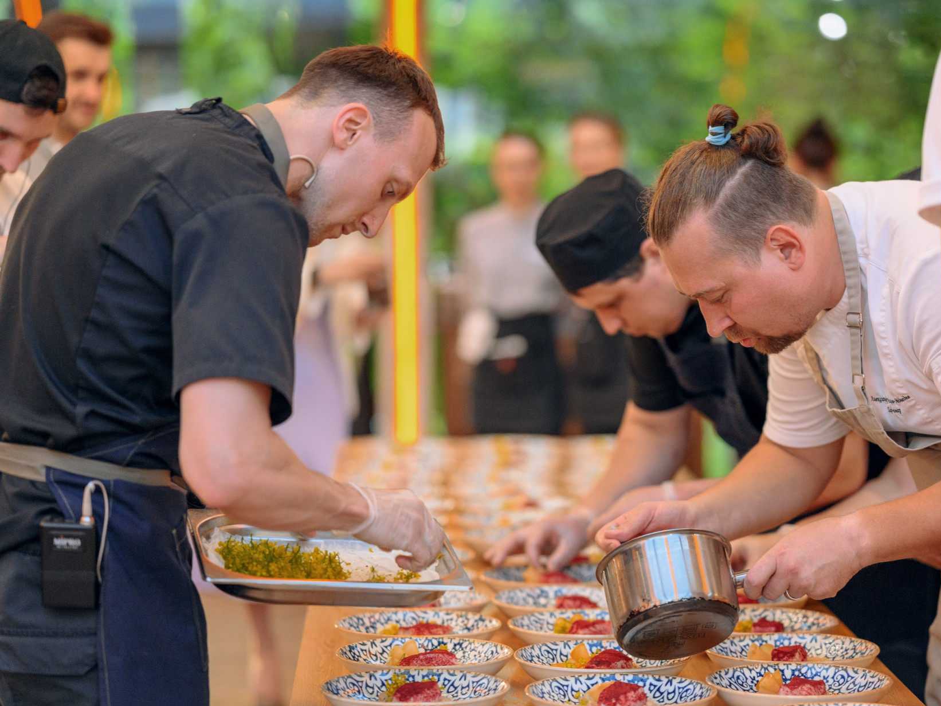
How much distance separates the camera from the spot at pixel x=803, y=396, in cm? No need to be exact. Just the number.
241
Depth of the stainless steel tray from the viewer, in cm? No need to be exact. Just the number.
191
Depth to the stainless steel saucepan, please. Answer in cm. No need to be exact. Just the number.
188
